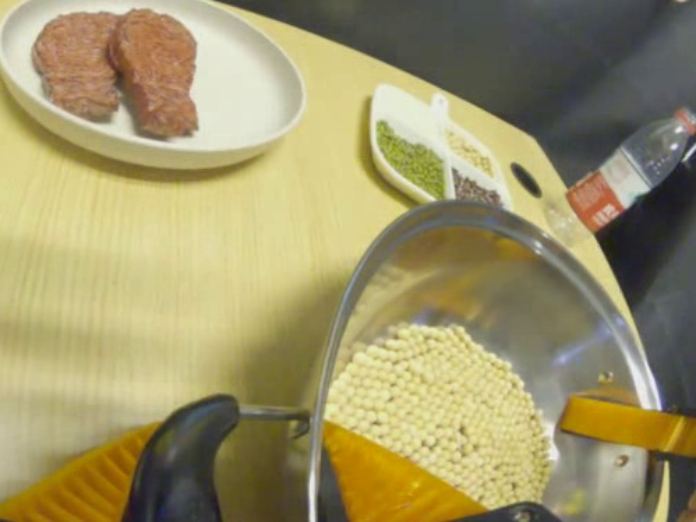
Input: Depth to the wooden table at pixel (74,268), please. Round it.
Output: 0.16 m
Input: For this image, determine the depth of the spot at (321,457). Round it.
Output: 0.11 m
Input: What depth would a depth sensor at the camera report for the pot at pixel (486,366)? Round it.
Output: 0.27 m
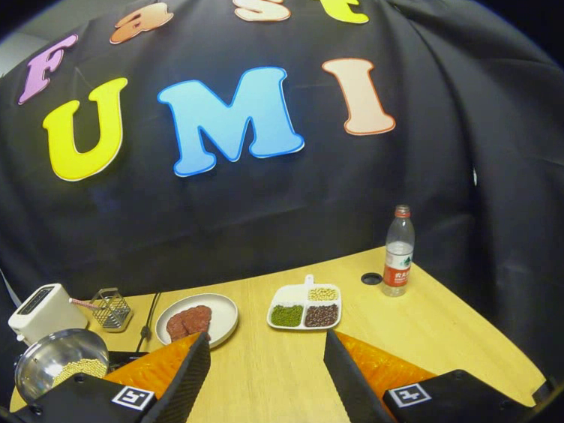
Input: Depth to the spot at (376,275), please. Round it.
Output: 0.59 m
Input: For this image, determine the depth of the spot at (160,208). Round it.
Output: 0.61 m
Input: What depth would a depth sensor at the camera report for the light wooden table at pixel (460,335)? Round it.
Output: 0.31 m
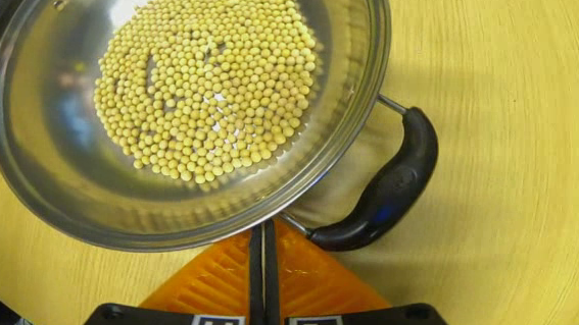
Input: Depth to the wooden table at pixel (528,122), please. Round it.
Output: 0.19 m
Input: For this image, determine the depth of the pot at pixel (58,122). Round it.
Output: 0.19 m
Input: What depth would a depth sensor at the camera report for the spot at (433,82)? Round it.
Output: 0.21 m
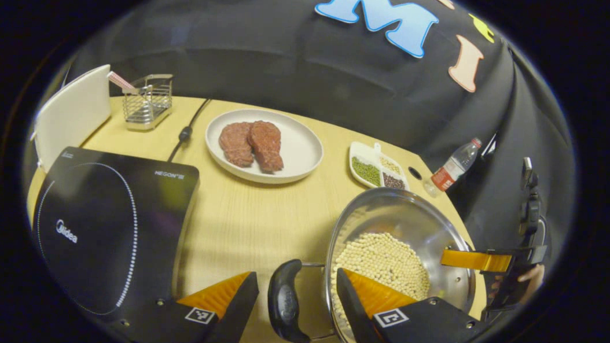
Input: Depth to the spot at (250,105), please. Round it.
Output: 0.46 m
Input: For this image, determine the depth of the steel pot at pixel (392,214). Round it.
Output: 0.25 m
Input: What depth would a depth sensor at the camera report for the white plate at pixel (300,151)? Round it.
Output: 0.35 m
